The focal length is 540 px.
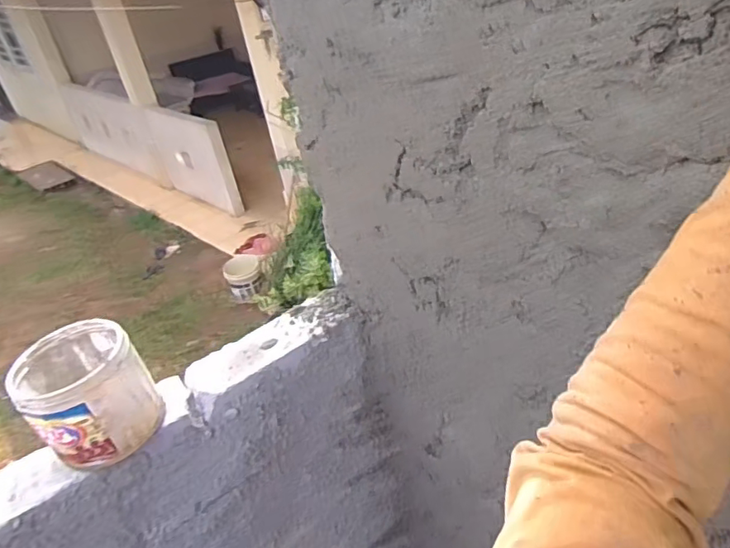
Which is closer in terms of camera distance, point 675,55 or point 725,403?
point 725,403

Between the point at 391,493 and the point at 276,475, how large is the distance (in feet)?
1.10

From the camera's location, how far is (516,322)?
0.60 metres

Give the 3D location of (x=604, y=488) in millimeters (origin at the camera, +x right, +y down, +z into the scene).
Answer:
(117, 102, 259)

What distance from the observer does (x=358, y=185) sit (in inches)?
30.43

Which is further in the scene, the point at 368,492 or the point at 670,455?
the point at 368,492

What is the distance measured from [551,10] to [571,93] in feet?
0.21

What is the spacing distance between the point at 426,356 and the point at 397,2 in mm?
525

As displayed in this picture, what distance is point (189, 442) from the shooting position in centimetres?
88.2

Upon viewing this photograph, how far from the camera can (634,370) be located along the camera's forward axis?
10.40 inches

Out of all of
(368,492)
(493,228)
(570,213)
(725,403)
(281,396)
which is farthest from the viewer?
(368,492)

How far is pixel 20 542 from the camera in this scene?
0.79 metres

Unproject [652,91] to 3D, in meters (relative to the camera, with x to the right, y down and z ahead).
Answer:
(0.201, -0.127, 0.344)

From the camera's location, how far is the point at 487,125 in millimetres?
498

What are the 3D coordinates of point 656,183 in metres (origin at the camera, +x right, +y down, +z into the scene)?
(0.220, -0.068, 0.378)

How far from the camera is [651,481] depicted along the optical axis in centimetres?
25.8

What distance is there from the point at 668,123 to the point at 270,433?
81.1 centimetres

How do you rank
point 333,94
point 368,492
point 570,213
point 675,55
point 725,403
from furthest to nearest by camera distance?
point 368,492, point 333,94, point 570,213, point 675,55, point 725,403

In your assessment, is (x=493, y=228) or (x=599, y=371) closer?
(x=599, y=371)

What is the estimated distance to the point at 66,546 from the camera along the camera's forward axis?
844 millimetres

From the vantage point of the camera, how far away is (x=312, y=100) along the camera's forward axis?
77.8 centimetres

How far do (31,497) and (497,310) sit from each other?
669mm

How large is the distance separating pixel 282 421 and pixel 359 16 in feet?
2.22
